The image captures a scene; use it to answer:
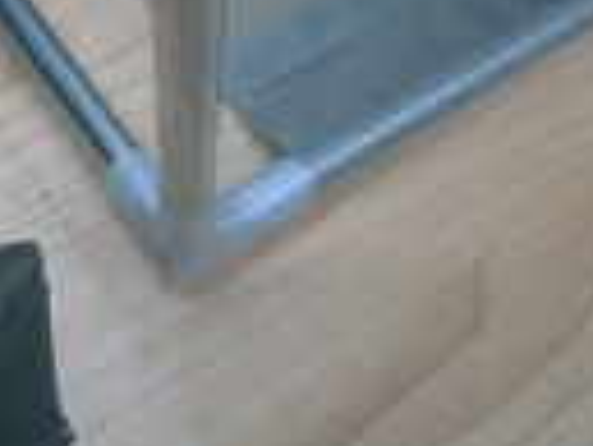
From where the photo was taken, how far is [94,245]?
0.21 m

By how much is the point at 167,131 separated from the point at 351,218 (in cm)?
6.5

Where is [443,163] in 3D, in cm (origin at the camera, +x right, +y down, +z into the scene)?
(3.3, -1.3, 22.3)

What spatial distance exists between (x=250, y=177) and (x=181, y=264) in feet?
0.10

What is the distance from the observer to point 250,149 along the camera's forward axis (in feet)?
0.72

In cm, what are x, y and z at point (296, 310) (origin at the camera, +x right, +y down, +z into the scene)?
(0.0, 1.8, 20.4)

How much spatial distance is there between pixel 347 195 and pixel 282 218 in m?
0.02

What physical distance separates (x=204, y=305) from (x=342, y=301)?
1.11 inches

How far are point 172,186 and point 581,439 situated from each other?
0.314 ft

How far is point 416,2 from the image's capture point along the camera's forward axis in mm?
242

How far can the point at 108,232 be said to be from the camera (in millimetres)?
208

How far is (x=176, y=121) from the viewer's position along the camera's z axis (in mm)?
156

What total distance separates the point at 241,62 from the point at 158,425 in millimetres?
86

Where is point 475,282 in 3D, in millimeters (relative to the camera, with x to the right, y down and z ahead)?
(38, 13, 210)

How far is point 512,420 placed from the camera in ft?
0.64

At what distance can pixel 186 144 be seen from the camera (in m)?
0.16

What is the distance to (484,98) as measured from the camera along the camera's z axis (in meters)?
0.23

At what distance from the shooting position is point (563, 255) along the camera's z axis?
0.706 feet
